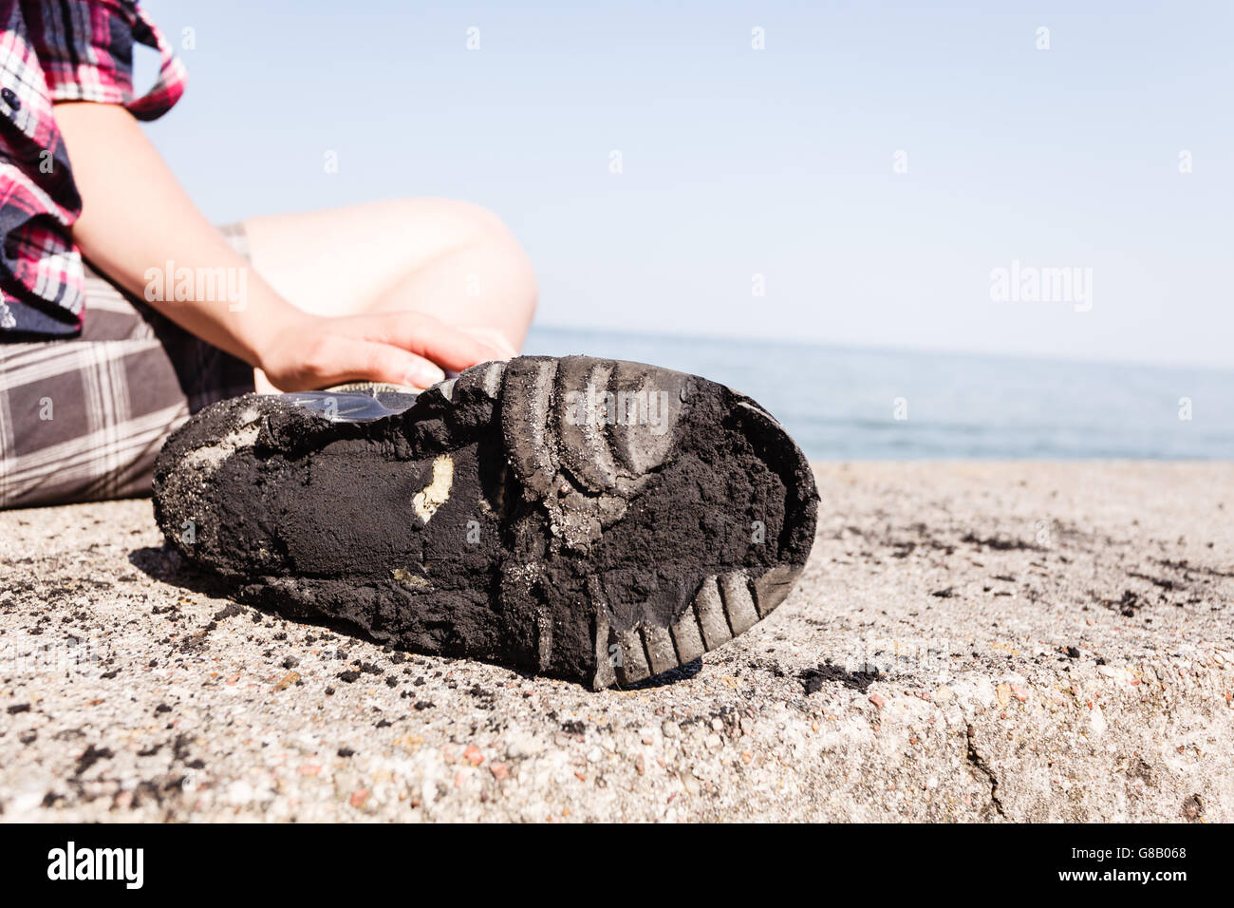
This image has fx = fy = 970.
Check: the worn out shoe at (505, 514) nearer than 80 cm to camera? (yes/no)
yes
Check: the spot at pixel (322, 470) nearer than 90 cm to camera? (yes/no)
yes
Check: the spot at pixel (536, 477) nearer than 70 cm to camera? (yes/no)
yes
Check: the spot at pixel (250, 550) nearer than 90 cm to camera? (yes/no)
yes
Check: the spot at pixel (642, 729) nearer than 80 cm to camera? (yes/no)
yes
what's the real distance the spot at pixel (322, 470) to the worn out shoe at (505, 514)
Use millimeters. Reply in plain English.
Between the spot at pixel (322, 470) and the worn out shoe at (505, 514), the distance is 91 mm.
